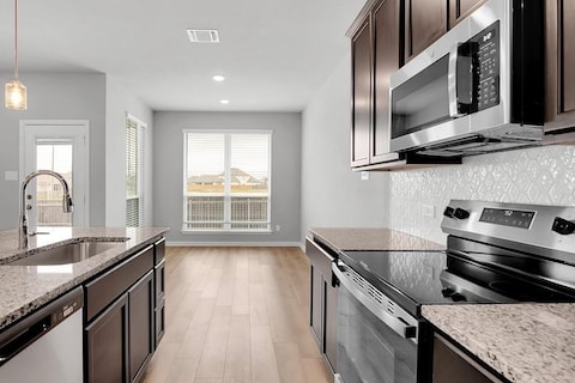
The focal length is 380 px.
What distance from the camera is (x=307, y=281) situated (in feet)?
15.7

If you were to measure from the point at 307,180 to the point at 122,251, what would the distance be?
17.1ft

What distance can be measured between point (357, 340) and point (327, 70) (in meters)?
3.79

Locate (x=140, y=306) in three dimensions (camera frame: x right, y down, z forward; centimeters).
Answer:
(-84, 66, 209)

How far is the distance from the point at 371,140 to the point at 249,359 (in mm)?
1693

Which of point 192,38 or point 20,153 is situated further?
point 20,153

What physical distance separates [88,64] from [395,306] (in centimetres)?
458

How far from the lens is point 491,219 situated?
1.70 meters

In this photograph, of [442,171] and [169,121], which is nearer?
[442,171]

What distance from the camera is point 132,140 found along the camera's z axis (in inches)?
238

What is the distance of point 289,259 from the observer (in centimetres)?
623

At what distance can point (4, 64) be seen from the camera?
4.32 m

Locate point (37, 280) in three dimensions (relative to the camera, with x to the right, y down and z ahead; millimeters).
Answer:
(-841, 300, 1192)

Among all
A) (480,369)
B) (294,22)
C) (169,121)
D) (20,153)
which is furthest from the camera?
(169,121)

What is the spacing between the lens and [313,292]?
2.80 metres

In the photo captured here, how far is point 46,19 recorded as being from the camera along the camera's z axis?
10.4 feet

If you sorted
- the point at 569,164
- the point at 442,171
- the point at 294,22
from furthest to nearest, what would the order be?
the point at 294,22
the point at 442,171
the point at 569,164

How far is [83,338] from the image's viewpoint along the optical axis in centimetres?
134

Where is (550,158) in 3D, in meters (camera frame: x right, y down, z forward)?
(0.95, -0.12, 1.49)

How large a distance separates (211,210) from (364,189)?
436cm

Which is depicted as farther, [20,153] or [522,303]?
[20,153]

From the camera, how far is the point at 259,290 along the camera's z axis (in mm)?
4355

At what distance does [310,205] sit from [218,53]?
10.2 ft
